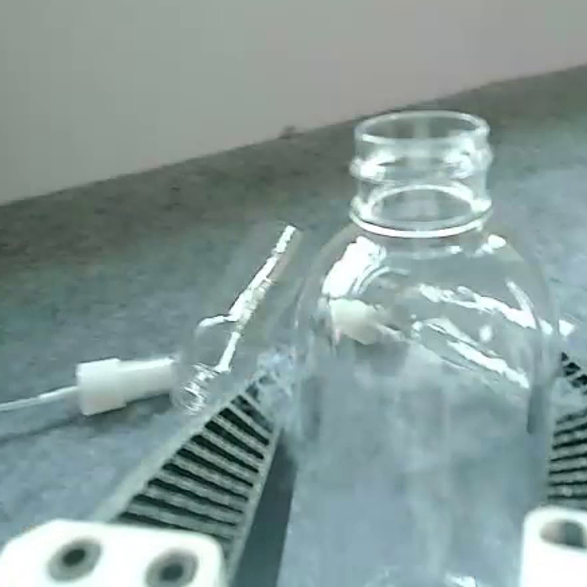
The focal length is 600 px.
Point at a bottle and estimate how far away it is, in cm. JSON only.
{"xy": [419, 431], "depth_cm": 10.2}
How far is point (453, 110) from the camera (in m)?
0.517
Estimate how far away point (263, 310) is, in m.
0.318
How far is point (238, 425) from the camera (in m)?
0.106
